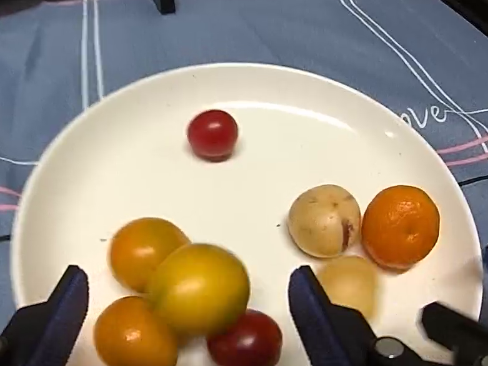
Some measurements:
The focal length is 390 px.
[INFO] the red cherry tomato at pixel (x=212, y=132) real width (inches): 1.2
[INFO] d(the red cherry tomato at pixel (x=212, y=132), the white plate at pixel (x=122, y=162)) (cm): 6.0
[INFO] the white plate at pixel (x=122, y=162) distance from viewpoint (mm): 241
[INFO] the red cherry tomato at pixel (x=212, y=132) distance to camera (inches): 9.1
